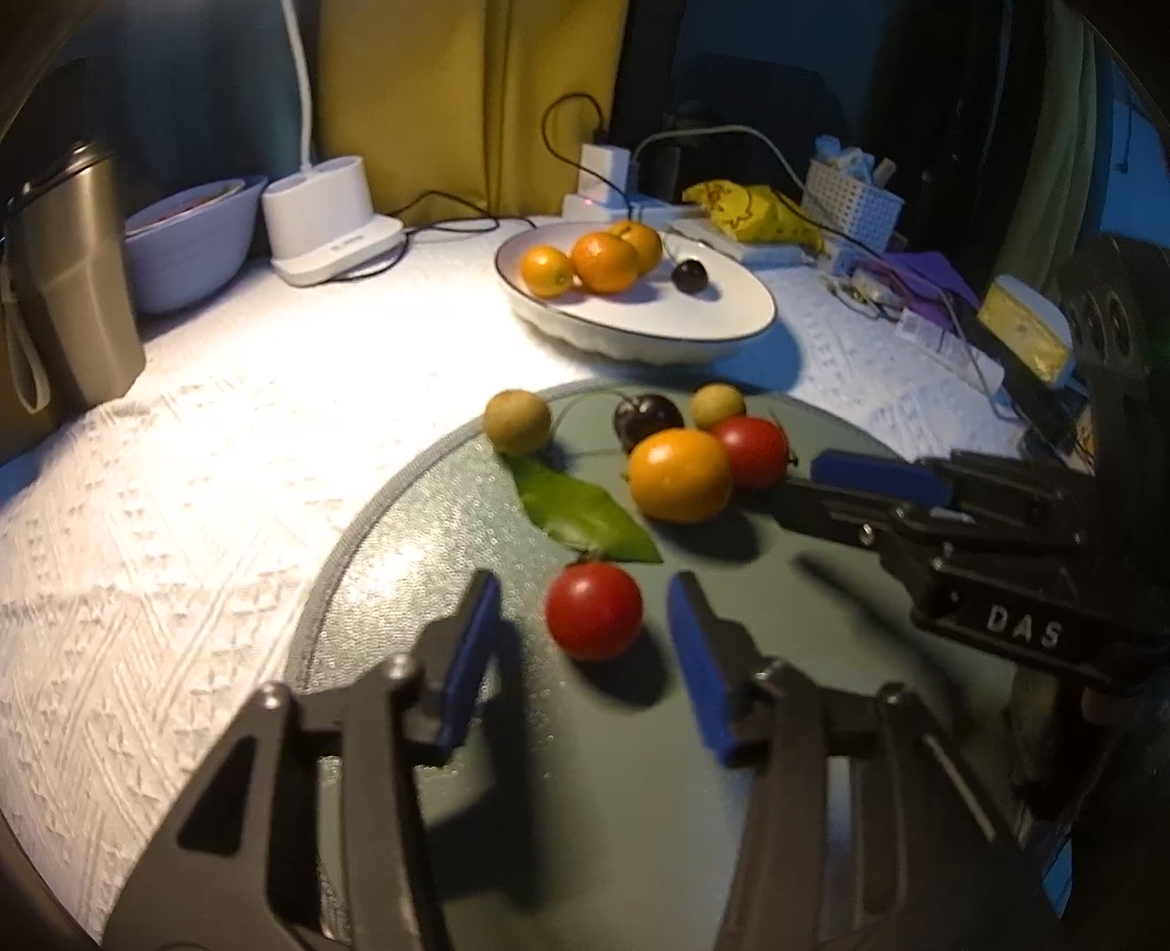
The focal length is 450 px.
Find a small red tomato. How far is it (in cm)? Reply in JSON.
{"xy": [593, 610], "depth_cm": 10.9}
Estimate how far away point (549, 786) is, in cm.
9.7
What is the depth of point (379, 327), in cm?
23.2
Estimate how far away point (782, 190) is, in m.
0.45
